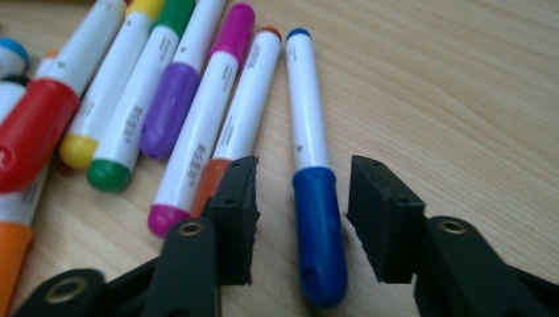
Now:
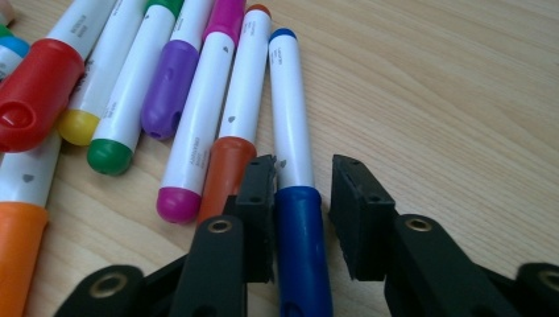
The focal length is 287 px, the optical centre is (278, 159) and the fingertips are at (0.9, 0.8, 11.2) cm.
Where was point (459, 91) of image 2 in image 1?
[518, 124]
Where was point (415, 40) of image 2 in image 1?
[469, 68]
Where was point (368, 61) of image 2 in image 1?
[421, 89]
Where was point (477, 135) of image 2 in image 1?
[540, 171]
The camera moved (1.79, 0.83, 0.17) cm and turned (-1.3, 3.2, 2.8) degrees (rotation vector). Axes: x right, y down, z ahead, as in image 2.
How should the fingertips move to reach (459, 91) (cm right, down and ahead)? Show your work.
Same point in image 1: (518, 124)
Lens distortion: small
Corrected for the turn = (518, 124) rotated by (1.3, -3.2, -2.8) degrees = (491, 108)
Parallax in x = 491 - 459 = 32 px
Pixels from centre = 491 - 278 = 213 px
Depth = (focal length · move right - pixels from centre · move ahead) / parallax = (287 · 1.79 - 213 · 0.17) / 32 = (513.73 - 36.21) / 32 = 477.52 / 32 = 14.9 cm
Right of the camera = (x - centre x) · depth / focal length = (459 - 278) · 14.9 / 287 = 9.4 cm
Down from the camera = (y - centre y) · depth / focal length = (91 - 159) · 14.9 / 287 = -3.5 cm
Offset = (right, down, depth) - fingertips = (9.4, -3.5, 14.9) - (0.9, 0.8, 11.2) = (8.5, -4.3, 3.7) cm
Is that point where the fingertips would close? no
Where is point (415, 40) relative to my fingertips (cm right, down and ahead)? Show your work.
Same point in image 1: (469, 68)
Lens distortion: small
Corrected for the turn = (469, 68) rotated by (1.3, -3.2, -2.8) degrees = (443, 55)
Parallax in x = 443 - 415 = 28 px
Pixels from centre = 443 - 278 = 165 px
Depth = (focal length · move right - pixels from centre · move ahead) / parallax = (287 · 1.79 - 165 · 0.17) / 28 = (513.73 - 28.05) / 28 = 485.68 / 28 = 17.3 cm
Right of the camera = (x - centre x) · depth / focal length = (415 - 278) · 17.3 / 287 = 8.3 cm
Down from the camera = (y - centre y) · depth / focal length = (40 - 159) · 17.3 / 287 = -7.2 cm
Offset = (right, down, depth) - fingertips = (8.3, -7.2, 17.3) - (0.9, 0.8, 11.2) = (7.4, -8.0, 6.1) cm
Is that point where the fingertips would close? no
